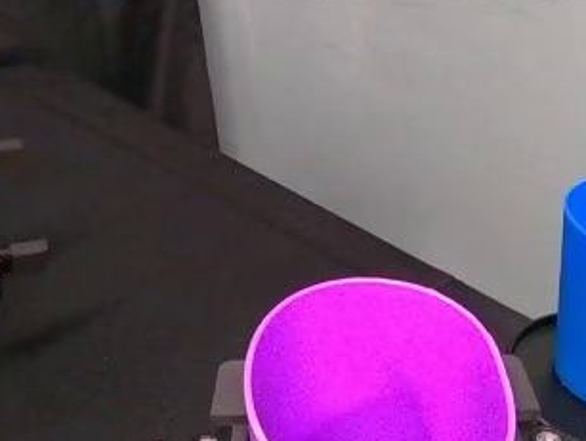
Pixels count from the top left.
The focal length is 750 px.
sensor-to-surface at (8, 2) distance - 84.2cm
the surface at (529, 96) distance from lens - 77.8cm
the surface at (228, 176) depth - 66.7cm
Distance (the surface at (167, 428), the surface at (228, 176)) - 28.5cm
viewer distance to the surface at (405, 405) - 17.1cm
